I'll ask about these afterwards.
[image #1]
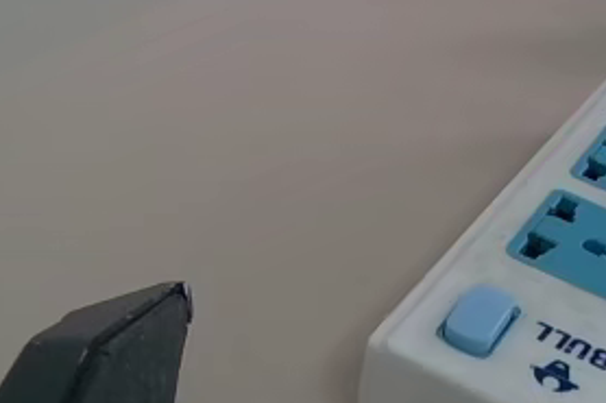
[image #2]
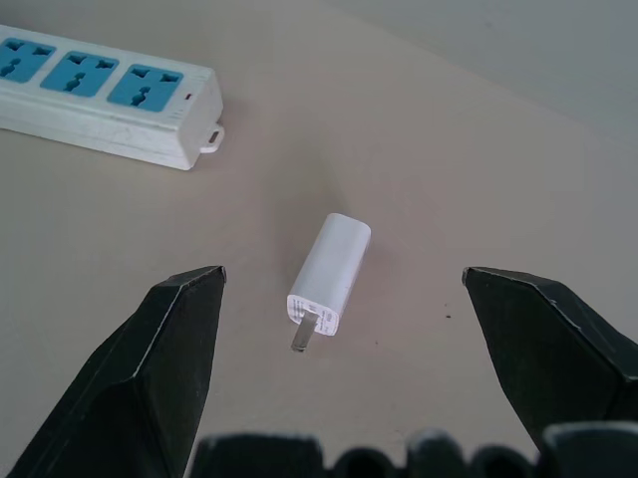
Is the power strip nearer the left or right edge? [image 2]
left
